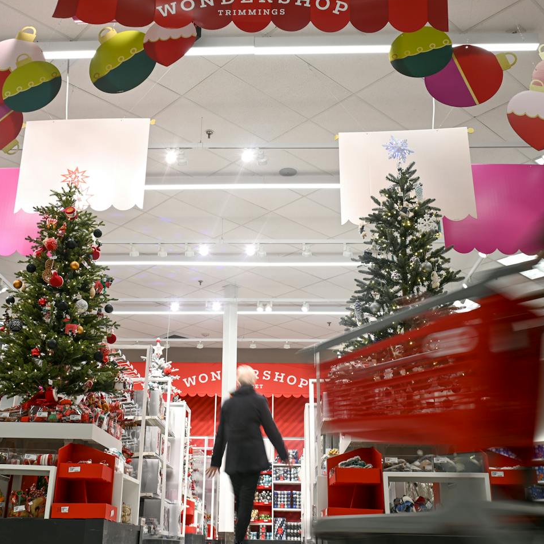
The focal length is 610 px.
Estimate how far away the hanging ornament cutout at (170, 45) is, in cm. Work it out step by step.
Opposite edges: (143, 39), (197, 39)
Actual span ≈ 36.8 cm
Span in pixels = 197 − 143 = 54 px
Depth = focal length × actual span / span in pixels = 610 × 36.8 / 54 = 415.7 cm
